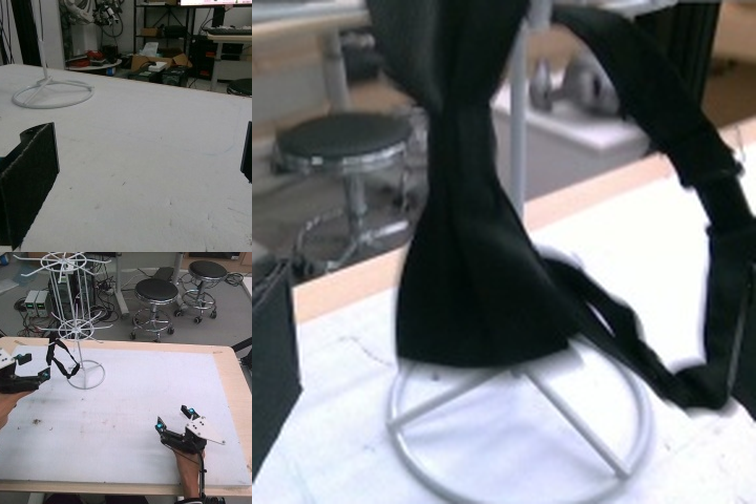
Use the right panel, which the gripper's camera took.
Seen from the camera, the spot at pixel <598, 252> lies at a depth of 0.440m.
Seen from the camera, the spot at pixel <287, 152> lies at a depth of 1.209m.
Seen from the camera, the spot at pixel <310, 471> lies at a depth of 0.263m.
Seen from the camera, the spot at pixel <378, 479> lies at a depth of 0.261m.
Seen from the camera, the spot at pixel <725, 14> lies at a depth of 2.066m.
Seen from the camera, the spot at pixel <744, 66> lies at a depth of 2.096m.
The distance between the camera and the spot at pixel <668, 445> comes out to 0.284m.
